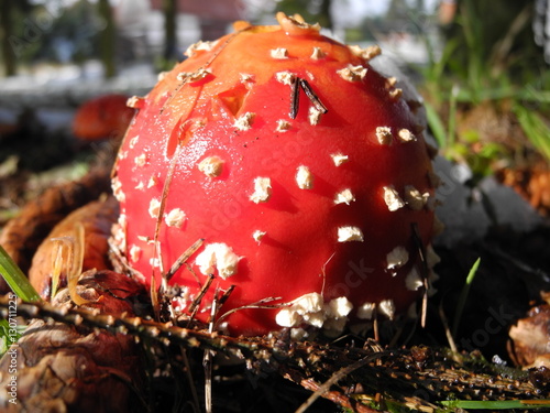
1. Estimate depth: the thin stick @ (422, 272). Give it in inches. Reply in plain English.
The thin stick @ (422, 272) sits 6.2 in from the camera.
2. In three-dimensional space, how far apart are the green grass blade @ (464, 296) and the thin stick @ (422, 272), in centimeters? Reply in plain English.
Measured point to point, the green grass blade @ (464, 296) and the thin stick @ (422, 272) are 1.2 cm apart.
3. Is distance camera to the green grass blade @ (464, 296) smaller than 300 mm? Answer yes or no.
Yes.
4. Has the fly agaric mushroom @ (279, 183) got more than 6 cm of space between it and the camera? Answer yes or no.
Yes.
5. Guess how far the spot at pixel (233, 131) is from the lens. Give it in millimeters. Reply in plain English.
The camera is separated from the spot at pixel (233, 131) by 142 mm.
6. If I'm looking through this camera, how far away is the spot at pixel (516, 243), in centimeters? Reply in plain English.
The spot at pixel (516, 243) sits 20.0 cm from the camera.
